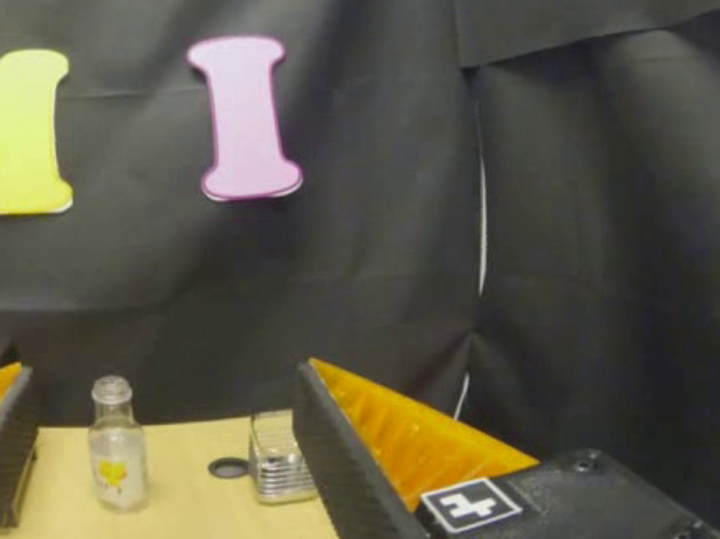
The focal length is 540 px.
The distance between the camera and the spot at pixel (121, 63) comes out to 72 centimeters.
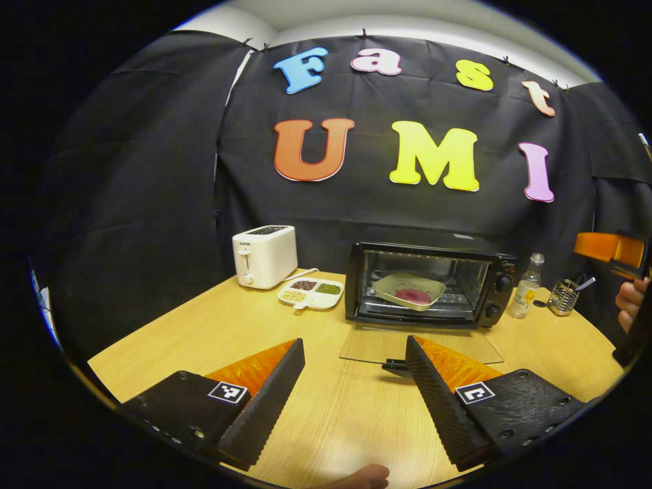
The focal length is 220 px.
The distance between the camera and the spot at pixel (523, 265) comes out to 57 centimeters.
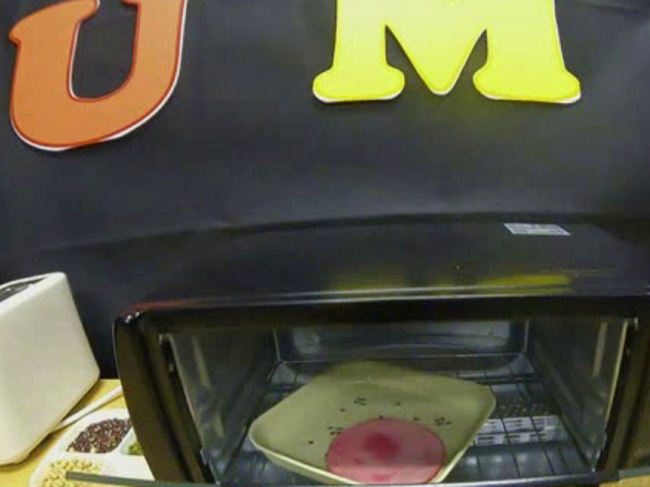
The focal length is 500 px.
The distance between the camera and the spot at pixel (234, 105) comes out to 57 centimeters.
